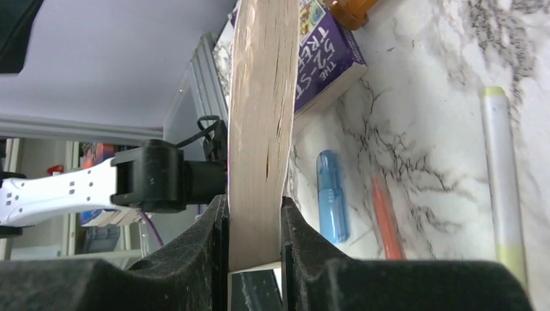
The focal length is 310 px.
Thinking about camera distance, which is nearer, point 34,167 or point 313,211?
point 313,211

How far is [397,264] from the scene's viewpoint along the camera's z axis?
0.109ft

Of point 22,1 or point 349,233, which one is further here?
point 349,233

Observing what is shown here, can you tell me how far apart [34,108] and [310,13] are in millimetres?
586

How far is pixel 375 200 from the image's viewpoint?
10.22 inches

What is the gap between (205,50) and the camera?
1.907 feet

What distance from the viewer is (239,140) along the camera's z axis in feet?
0.399

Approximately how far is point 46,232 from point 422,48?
237.4cm

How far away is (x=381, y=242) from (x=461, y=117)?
0.111m

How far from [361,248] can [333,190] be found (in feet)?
0.180

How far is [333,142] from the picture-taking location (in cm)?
30.4

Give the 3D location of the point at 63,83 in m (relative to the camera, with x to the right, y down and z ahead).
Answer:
(-0.399, -0.136, 0.580)

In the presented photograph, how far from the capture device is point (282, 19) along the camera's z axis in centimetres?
12.0

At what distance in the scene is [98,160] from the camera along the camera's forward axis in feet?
2.376

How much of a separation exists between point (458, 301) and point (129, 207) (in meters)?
0.405

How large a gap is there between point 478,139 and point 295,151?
183 millimetres

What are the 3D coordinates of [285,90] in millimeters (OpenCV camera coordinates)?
(4, -25, 122)

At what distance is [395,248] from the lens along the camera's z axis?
0.240 meters

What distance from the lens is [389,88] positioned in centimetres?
25.7

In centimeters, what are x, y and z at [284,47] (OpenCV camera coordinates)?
(0.4, -4.1, 12.1)

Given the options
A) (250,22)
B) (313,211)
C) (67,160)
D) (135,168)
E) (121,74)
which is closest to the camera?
(250,22)

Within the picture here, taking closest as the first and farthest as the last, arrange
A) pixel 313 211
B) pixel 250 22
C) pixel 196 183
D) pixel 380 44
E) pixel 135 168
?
pixel 250 22, pixel 380 44, pixel 313 211, pixel 135 168, pixel 196 183

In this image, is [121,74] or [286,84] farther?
[121,74]
